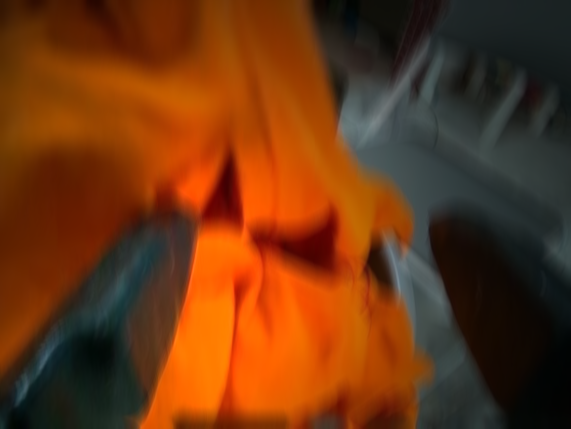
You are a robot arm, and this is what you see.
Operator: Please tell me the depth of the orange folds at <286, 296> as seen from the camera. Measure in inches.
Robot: 5.6
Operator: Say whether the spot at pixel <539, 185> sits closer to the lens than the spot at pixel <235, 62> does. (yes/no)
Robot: No.
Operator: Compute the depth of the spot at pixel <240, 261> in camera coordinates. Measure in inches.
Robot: 5.0
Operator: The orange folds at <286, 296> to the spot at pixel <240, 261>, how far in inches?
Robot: 1.1
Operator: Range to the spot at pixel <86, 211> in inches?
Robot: 3.2
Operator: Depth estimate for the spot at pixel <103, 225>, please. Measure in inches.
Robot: 3.3
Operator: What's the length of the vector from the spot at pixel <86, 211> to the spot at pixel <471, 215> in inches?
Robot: 3.6
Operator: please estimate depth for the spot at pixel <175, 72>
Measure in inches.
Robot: 3.4
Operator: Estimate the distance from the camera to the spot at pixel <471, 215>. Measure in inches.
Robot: 3.6
